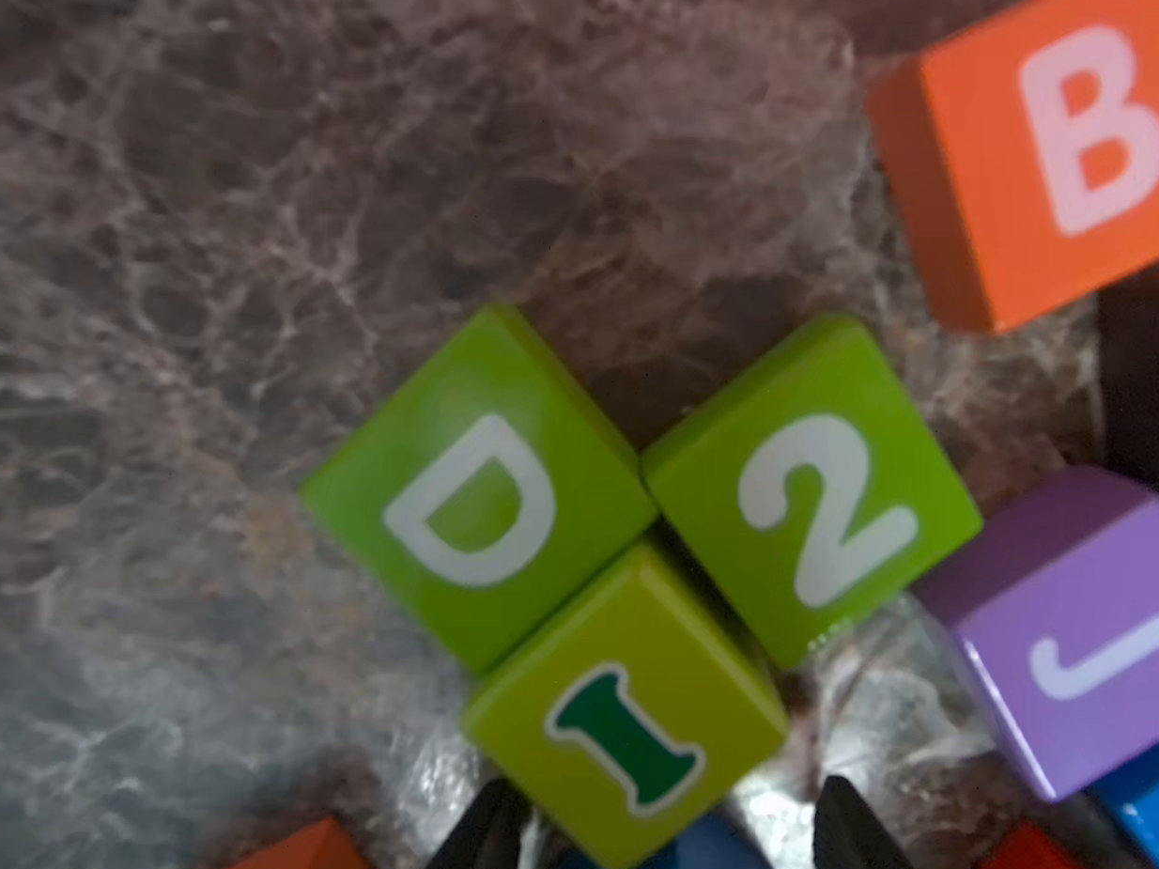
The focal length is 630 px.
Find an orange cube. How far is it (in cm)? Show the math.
Pixel: (1058, 127)
Edge pixels: (1010, 9), (1132, 270)
Size in the image = √((1132 - 1010)² + (270 - 9)²) = 288 px
Real size ≈ 2.9 cm
Depth = focal length × real size / size in the image = 630 × 2.9 / 288 = 6.3 cm
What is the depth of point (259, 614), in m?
0.089
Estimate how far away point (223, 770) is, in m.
0.094
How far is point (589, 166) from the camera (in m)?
0.079
